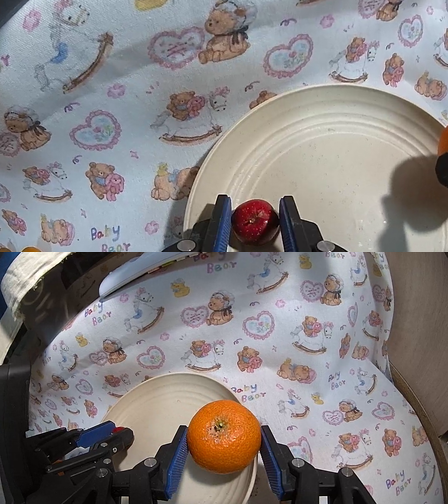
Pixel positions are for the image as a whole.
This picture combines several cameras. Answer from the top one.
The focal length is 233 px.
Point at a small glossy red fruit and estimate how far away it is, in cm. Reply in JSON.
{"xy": [255, 221], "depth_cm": 11.6}
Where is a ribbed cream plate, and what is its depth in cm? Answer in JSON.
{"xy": [332, 131], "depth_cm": 15.9}
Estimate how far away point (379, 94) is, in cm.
15.5
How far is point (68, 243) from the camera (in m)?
0.135
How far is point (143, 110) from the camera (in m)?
0.126
